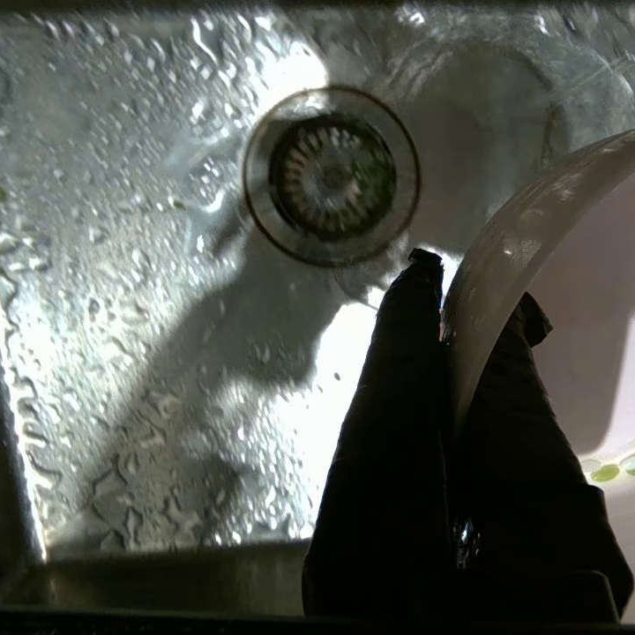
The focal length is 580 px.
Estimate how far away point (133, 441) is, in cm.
42.7
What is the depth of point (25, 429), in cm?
41.6
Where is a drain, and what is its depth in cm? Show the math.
Position in the image: (329, 160)
Edge pixels: (331, 89), (331, 265)
Span in pixels = 265 − 89 = 176 px
Actual span ≈ 12.0 cm
Distance = focal length × actual span ÷ span in pixels = 580 × 12.0 ÷ 176 = 39.5 cm
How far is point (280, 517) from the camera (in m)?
0.445
